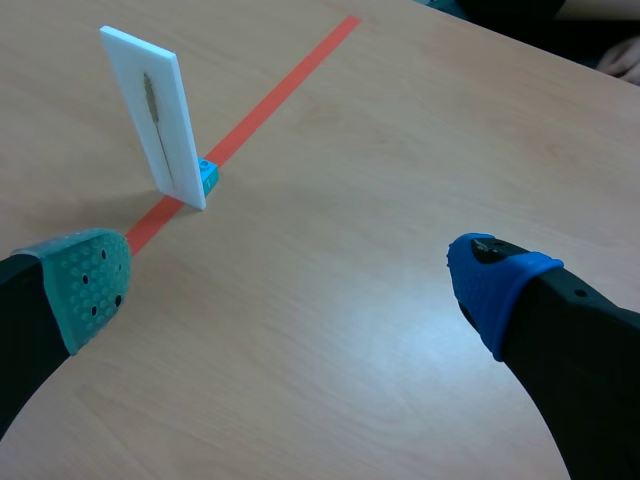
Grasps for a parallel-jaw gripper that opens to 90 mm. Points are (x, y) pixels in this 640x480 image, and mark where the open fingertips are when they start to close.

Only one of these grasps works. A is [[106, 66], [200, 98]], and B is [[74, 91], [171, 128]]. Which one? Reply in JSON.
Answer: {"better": "A", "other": "misses"}

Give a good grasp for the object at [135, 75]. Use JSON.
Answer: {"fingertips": [[93, 66], [206, 107]]}

